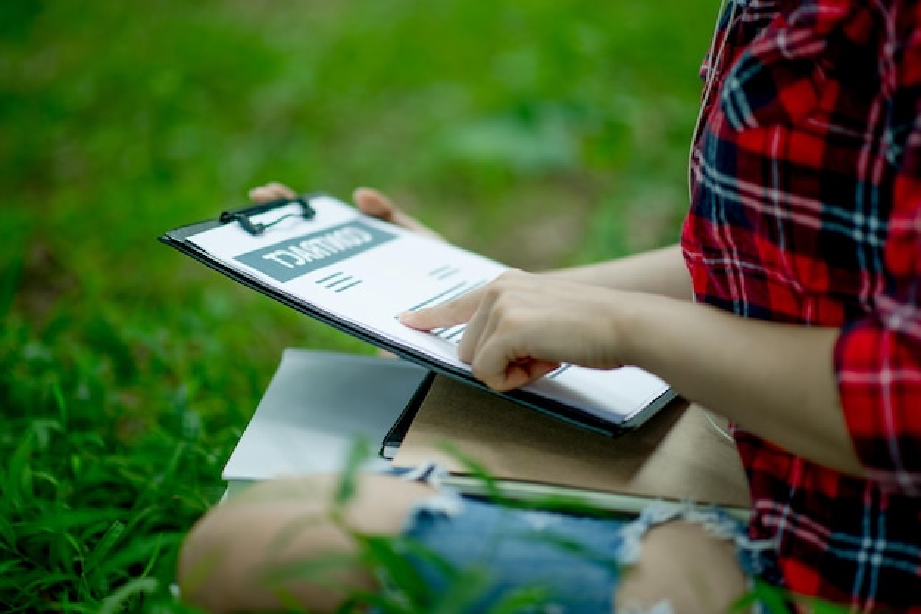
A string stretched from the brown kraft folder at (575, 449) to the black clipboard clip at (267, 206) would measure 26.5 cm.
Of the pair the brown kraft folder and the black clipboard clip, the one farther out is the black clipboard clip.
